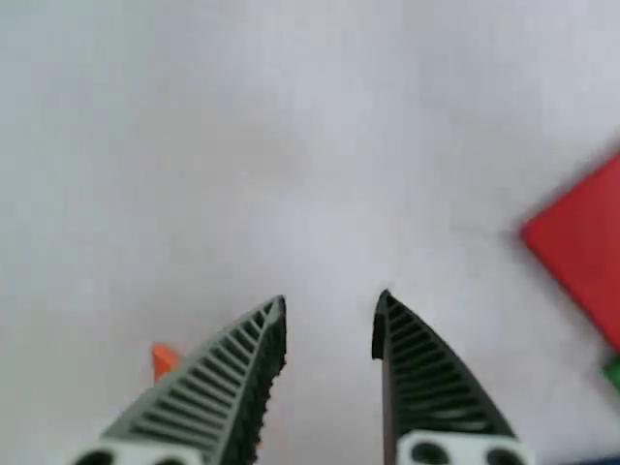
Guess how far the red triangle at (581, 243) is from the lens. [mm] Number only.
194
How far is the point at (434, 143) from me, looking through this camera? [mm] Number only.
201
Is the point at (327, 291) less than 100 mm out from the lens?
no
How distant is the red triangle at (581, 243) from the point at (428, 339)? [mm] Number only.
127
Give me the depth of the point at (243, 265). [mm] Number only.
216
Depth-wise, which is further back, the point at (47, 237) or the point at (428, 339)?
point at (47, 237)
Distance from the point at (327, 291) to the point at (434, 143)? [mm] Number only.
85
